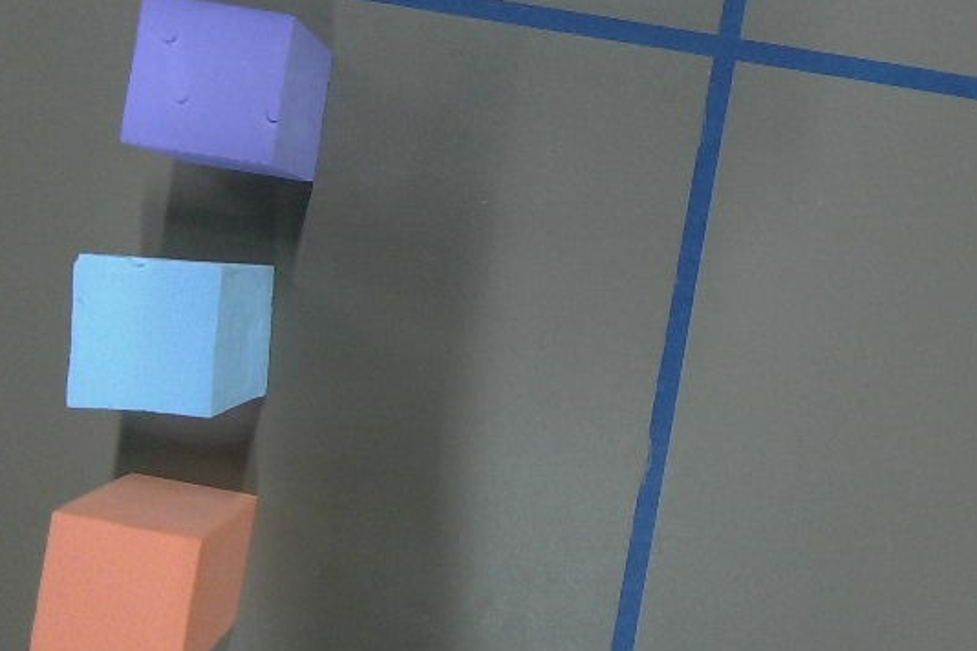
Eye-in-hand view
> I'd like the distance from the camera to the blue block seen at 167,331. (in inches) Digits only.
12.3
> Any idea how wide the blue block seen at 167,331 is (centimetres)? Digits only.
5.7
